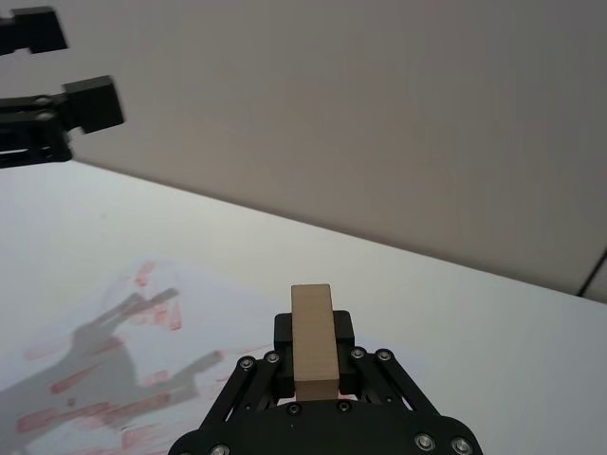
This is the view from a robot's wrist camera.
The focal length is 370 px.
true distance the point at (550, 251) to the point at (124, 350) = 384 millimetres
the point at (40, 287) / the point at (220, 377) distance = 218 millimetres
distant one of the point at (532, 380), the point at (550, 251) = the point at (550, 251)
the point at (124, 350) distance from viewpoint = 310 millimetres
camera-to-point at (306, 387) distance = 142 millimetres
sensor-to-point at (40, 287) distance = 364 millimetres
